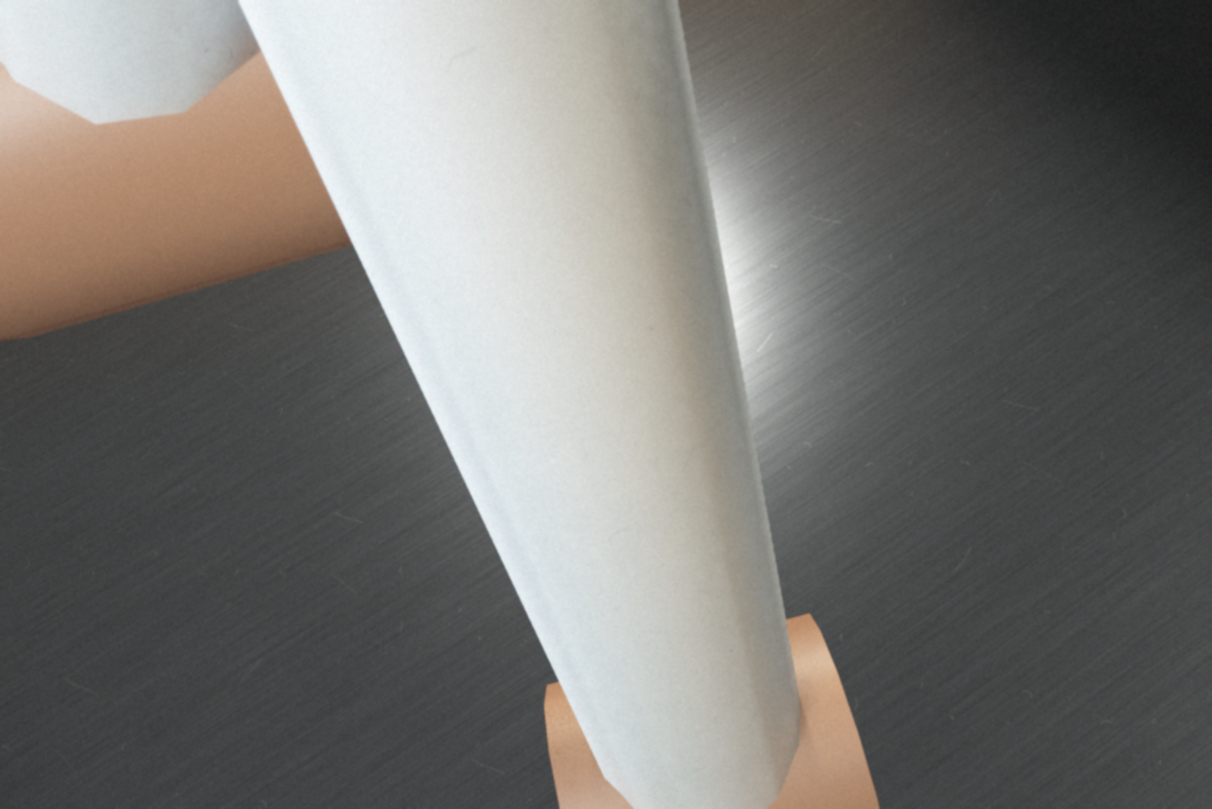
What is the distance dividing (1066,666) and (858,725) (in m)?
0.12

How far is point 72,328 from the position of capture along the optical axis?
89.3 cm

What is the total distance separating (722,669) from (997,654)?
0.37m

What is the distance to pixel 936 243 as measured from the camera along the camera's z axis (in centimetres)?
79.9

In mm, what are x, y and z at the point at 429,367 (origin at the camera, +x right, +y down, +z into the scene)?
(-38, -8, 249)

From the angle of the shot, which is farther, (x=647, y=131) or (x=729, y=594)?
(x=729, y=594)

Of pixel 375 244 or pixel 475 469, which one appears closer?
pixel 375 244

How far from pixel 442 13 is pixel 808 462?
579 millimetres

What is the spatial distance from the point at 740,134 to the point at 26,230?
69.2 cm

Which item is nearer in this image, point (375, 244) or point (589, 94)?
point (589, 94)

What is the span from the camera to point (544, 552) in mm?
287

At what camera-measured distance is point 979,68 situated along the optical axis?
876 millimetres

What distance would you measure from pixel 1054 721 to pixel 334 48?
0.57 metres

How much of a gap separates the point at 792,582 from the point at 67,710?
0.46m

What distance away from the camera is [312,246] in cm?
27.6

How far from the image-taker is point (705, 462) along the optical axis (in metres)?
0.27

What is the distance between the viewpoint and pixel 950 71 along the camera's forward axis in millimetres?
879

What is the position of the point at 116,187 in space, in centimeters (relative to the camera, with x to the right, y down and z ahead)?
(-10.4, -4.6, 24.7)

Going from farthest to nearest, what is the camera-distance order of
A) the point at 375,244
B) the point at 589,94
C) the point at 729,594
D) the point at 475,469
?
the point at 729,594 > the point at 475,469 > the point at 375,244 > the point at 589,94

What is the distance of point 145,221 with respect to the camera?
0.831 ft

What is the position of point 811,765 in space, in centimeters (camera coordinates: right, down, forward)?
(7.2, 12.7, 40.4)

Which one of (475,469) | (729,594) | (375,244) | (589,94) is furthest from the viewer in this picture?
(729,594)

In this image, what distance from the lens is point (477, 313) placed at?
224 millimetres
